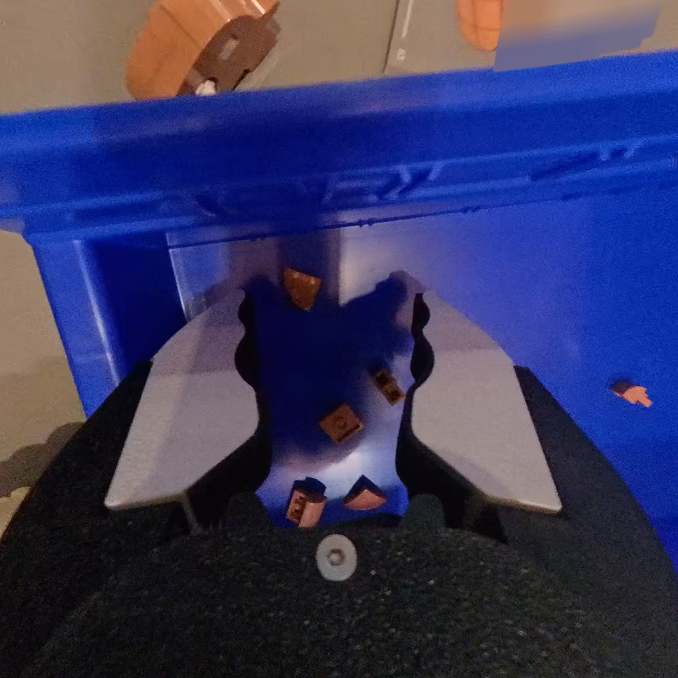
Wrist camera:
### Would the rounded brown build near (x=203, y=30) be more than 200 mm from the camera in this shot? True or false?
false

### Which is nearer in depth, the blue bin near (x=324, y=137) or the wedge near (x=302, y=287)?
the blue bin

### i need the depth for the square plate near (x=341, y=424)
171 mm

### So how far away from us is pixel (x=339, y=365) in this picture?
165 mm

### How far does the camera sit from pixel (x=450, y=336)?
102 mm

